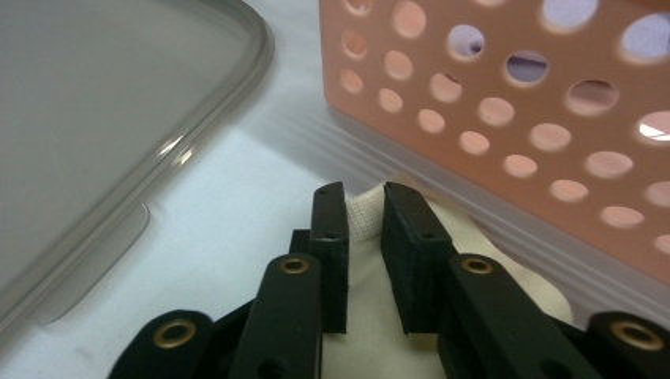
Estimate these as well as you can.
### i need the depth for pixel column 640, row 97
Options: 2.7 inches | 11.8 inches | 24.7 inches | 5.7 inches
2.7 inches

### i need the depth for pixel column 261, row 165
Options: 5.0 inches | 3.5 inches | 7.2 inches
5.0 inches

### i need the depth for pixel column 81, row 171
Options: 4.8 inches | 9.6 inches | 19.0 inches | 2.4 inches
4.8 inches

